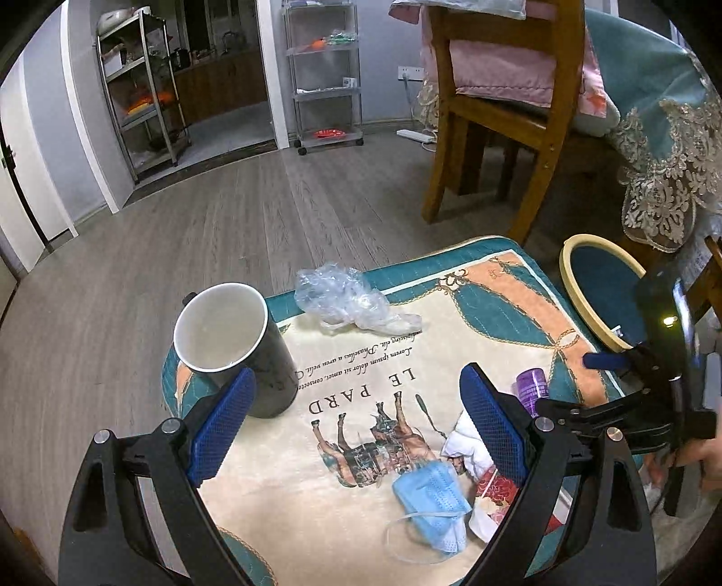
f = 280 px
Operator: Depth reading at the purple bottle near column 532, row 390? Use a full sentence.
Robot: The depth at the purple bottle near column 532, row 390 is 22.1 centimetres.
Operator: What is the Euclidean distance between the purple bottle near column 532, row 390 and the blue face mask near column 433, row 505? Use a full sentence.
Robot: Going straight from the purple bottle near column 532, row 390 to the blue face mask near column 433, row 505 covers 14.3 centimetres.
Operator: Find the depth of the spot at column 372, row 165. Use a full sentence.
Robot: The camera's distance to the spot at column 372, row 165 comes out to 111.9 centimetres.
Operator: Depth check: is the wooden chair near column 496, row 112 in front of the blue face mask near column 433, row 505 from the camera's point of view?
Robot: no
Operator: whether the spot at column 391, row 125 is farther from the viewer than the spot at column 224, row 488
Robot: yes
